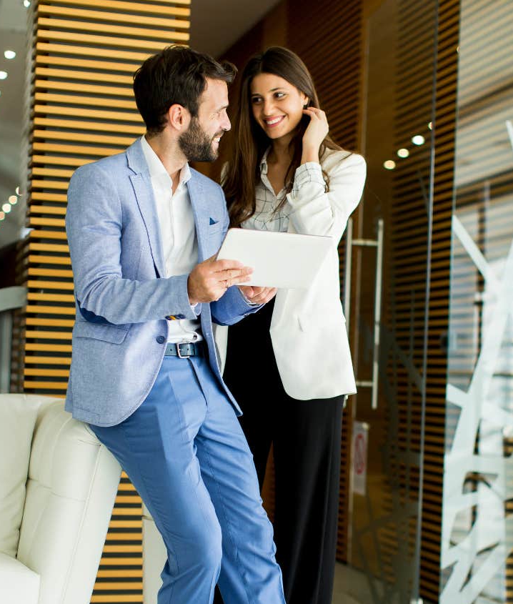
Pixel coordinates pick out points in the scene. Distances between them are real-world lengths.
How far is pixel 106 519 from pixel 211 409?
0.45 m

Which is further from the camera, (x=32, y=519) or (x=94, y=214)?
(x=32, y=519)

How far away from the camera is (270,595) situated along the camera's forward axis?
234cm

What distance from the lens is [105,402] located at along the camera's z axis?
223 cm

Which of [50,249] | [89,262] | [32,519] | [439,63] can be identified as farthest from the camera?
[439,63]

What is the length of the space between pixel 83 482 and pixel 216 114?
1.05m

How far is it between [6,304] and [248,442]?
4.28ft

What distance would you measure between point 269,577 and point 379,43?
3047 mm

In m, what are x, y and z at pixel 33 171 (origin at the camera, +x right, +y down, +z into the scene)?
(-0.87, -0.51, 3.55)

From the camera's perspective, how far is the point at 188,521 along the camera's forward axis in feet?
7.22

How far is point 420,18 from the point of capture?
4222mm

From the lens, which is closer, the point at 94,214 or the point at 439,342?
the point at 94,214

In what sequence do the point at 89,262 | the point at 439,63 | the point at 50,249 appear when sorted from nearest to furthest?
the point at 89,262 → the point at 50,249 → the point at 439,63

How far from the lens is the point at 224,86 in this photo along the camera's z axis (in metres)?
2.48

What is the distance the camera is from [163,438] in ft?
7.26

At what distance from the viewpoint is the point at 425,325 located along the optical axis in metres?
4.08

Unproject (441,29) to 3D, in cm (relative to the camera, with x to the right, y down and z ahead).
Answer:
(89, -131, 434)

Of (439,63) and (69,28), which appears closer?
(69,28)

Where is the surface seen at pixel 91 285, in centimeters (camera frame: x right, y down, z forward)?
(-39, -4, 218)

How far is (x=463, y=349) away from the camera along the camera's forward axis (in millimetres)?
4110

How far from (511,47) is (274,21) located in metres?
1.91

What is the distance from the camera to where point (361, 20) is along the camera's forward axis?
4.79 metres

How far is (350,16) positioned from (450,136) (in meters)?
1.01
